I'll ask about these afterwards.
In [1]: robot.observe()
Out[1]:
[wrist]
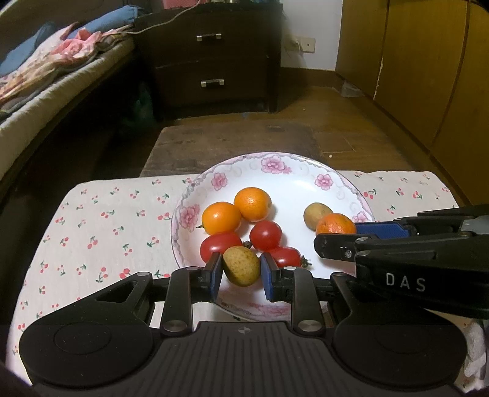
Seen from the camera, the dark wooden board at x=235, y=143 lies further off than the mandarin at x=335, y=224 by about 7.3 inches.
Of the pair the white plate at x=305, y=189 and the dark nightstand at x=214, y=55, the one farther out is the dark nightstand.
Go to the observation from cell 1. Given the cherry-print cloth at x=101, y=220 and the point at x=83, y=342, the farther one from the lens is the cherry-print cloth at x=101, y=220.
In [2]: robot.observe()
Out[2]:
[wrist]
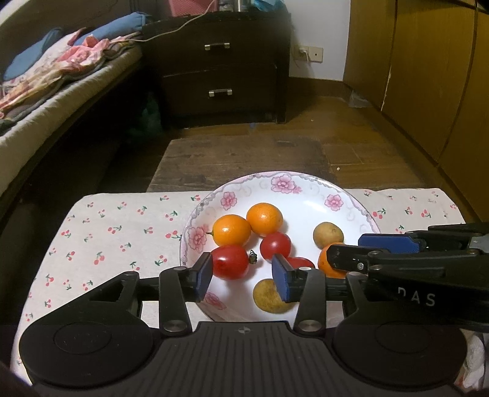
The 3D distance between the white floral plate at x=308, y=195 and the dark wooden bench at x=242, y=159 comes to 5.7 inches.
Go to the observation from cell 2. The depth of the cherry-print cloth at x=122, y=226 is 9.8 inches.
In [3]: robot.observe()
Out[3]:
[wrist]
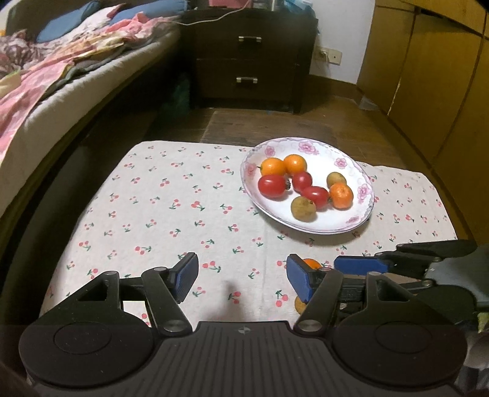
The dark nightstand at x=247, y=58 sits 32.9 inches from the camera.
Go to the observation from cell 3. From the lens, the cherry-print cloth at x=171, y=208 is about 11.2 inches away.
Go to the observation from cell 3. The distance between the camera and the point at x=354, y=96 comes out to 49.8 inches.
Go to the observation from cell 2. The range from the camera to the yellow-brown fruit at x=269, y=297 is 6.4 inches.
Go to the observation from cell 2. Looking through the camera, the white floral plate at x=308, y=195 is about 9.8 inches away.
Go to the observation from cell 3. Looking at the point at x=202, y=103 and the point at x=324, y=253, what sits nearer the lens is the point at x=324, y=253.
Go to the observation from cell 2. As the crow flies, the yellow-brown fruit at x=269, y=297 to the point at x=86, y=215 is 10.3 inches.
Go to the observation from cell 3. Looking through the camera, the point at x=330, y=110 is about 44.4 inches away.
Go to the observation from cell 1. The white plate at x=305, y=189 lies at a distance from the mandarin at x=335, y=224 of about 3.4 inches.
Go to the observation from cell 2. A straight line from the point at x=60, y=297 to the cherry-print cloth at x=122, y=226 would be 4.7 inches long.
